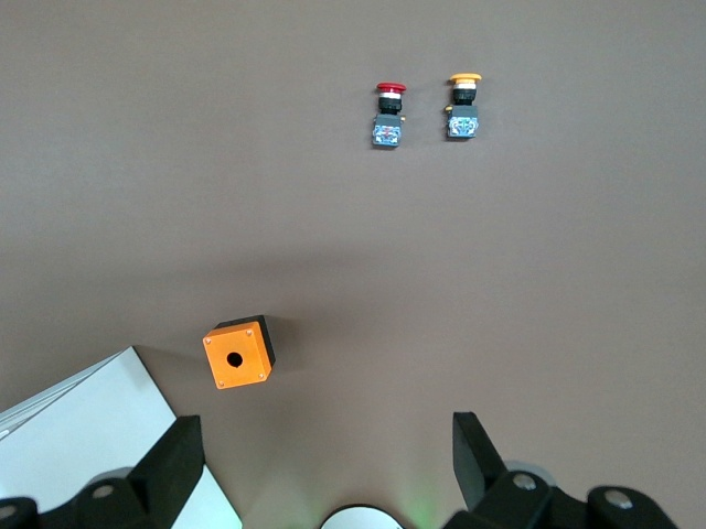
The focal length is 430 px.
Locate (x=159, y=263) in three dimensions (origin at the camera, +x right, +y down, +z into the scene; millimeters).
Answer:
(-287, -3, 622)

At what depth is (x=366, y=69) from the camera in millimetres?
559

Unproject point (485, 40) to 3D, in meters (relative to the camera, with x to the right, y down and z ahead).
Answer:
(0.168, -0.291, 0.545)

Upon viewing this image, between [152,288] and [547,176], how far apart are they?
23.02 inches

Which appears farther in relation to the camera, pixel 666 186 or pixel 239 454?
pixel 239 454

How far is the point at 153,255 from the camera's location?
0.620 metres

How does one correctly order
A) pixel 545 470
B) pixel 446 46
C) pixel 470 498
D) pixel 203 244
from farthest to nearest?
1. pixel 545 470
2. pixel 203 244
3. pixel 446 46
4. pixel 470 498

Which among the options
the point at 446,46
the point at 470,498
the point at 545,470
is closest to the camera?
the point at 470,498

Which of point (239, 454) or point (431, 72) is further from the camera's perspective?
point (239, 454)

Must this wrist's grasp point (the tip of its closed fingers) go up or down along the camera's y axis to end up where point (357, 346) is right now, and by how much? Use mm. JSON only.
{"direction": "down", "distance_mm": 60}

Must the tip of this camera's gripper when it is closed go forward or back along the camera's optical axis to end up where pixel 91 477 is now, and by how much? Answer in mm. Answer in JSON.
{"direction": "forward", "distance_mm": 307}

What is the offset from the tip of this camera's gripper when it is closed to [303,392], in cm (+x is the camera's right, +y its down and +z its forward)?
(-6.8, 13.5, 49.2)

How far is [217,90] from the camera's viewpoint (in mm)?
571

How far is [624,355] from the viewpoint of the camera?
62.4 cm

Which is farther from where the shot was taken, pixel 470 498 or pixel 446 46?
pixel 446 46

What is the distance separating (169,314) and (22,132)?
0.323 m

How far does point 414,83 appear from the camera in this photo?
0.560 metres

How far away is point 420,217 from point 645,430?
0.479 m

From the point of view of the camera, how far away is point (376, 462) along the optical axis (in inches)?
26.60

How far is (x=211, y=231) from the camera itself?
0.610 m

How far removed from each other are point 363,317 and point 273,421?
0.731 feet

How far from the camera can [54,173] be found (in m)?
0.601

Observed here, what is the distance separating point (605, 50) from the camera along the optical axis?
542 mm

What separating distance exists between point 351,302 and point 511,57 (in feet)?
1.284

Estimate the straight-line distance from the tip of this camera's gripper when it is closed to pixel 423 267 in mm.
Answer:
461

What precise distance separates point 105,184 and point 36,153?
0.340 feet

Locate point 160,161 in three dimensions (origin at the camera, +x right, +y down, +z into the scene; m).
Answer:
(-0.272, -0.146, 0.593)
